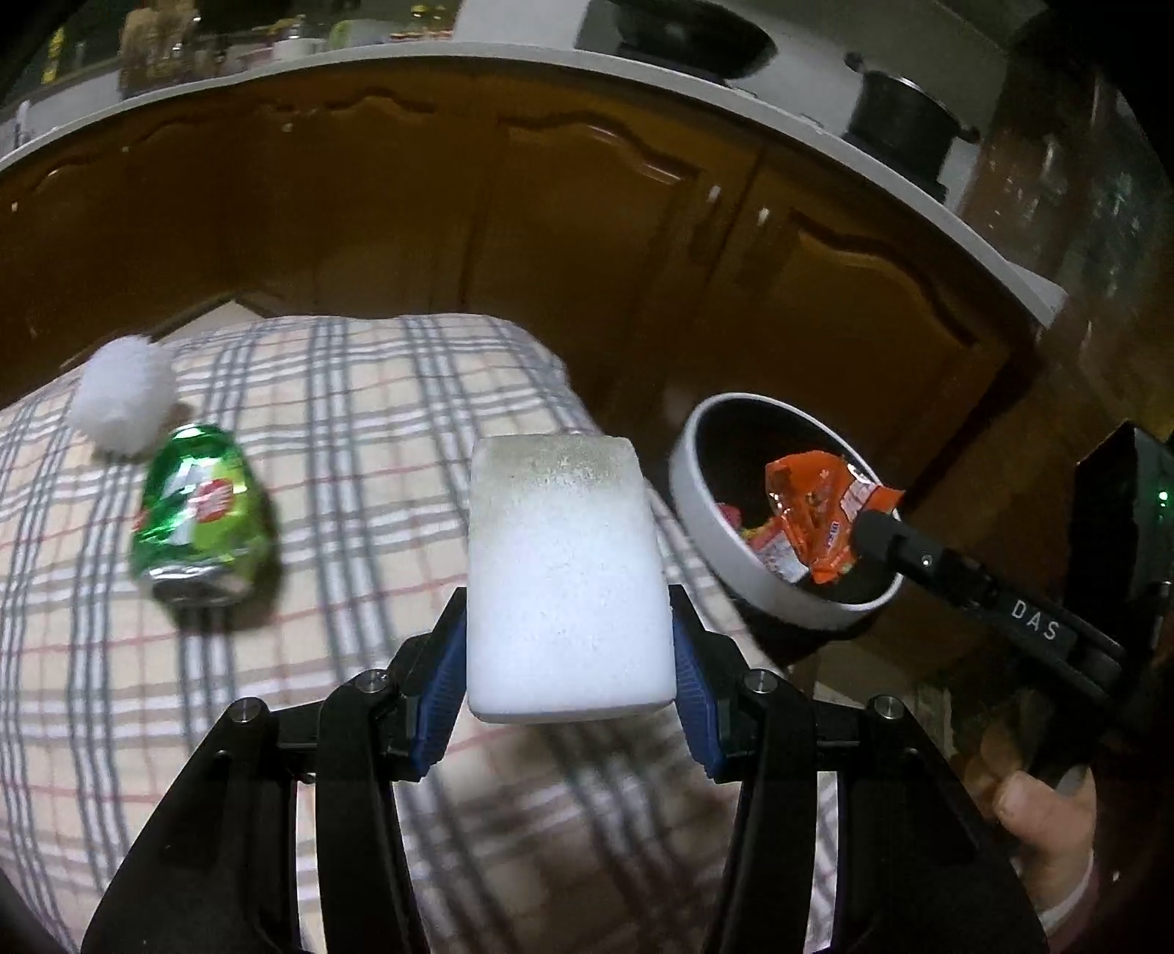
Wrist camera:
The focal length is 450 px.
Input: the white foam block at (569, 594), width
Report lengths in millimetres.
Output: 45 mm
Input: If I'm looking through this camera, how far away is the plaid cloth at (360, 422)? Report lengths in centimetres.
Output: 25.5 cm
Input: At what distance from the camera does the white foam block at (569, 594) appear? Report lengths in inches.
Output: 3.9 in
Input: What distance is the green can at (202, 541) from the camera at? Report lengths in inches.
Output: 5.8 in
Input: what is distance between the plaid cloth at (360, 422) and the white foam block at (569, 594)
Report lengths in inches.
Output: 8.3 in
